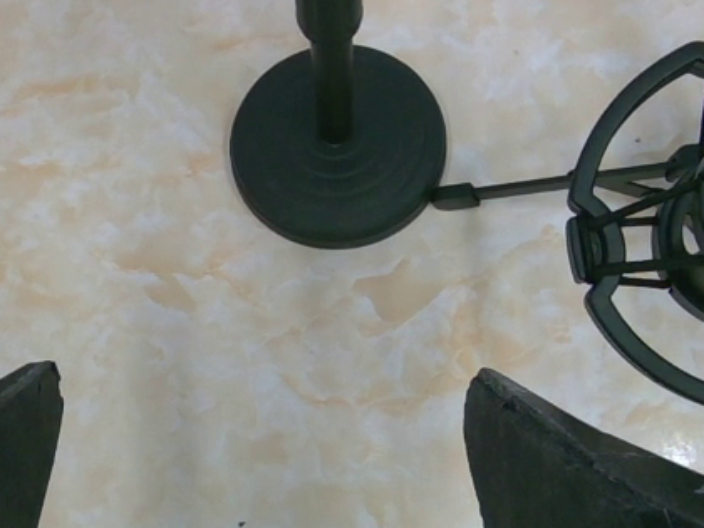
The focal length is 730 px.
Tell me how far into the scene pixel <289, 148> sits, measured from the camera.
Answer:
That's 0.364 meters.
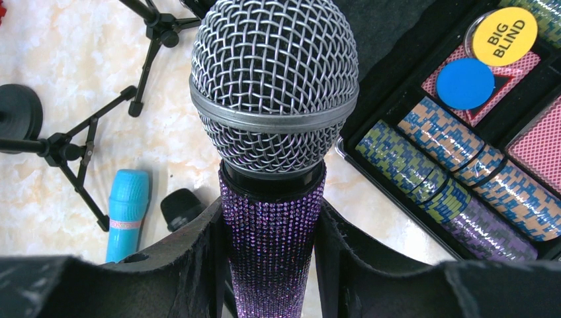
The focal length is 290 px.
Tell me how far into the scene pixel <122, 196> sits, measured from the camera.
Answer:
That's 0.344 meters.
